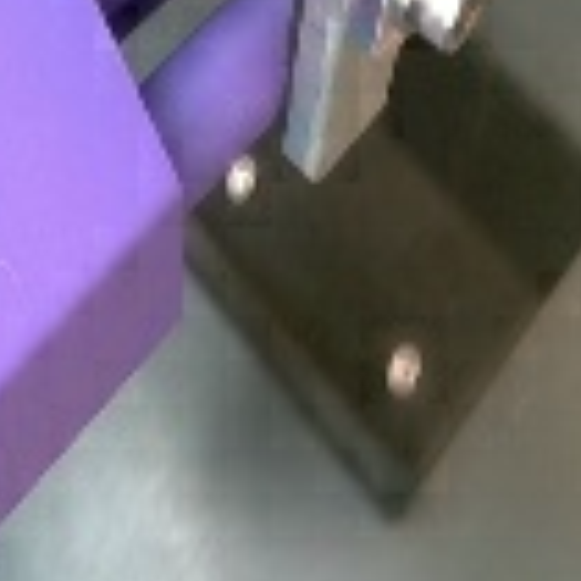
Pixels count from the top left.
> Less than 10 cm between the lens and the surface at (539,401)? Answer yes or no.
No
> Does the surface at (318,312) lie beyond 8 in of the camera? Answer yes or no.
Yes
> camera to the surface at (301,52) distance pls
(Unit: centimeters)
Roughly 12.9 cm
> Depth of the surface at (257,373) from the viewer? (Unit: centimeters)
Roughly 31.3 cm
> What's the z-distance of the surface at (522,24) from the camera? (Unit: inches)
Roughly 13.0 in
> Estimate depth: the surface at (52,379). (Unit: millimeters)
Roughly 113 mm
